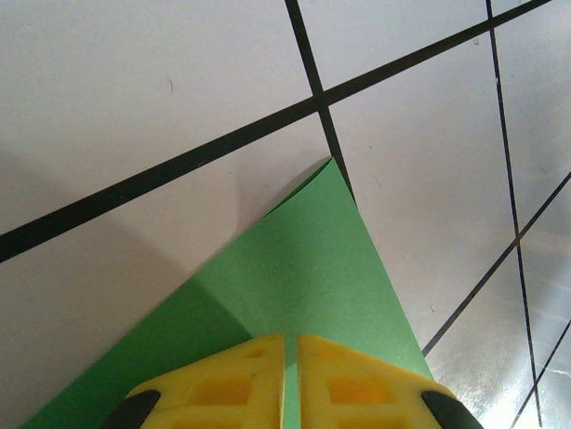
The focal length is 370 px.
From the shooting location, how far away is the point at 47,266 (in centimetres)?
6.2

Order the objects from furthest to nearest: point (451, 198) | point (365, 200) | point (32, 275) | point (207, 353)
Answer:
point (451, 198) > point (365, 200) > point (207, 353) > point (32, 275)

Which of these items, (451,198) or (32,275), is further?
(451,198)

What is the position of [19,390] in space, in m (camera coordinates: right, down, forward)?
(-0.045, 0.030, 0.061)

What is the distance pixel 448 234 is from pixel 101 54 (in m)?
0.127

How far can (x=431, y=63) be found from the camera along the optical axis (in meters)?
0.125

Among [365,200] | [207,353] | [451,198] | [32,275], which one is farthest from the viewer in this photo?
[451,198]

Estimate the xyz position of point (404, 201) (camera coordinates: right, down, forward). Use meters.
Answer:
(0.039, -0.004, 0.122)

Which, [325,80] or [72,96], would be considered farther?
[325,80]

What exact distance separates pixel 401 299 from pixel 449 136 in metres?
0.062

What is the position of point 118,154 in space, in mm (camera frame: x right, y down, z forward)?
(-31, -11, 68)

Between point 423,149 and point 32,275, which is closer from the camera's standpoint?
point 32,275

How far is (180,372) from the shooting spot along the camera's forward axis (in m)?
0.070

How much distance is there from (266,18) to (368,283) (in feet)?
0.256

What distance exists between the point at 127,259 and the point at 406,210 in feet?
0.293

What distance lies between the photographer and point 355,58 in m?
0.102

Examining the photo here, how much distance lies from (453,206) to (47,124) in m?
0.132

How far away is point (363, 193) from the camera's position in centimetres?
10.9

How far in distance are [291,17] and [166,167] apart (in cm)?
4.8

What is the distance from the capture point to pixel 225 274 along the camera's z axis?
8.3 cm

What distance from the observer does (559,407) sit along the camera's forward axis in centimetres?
24.8

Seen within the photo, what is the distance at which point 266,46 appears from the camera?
0.085m

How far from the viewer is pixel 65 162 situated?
0.063 m
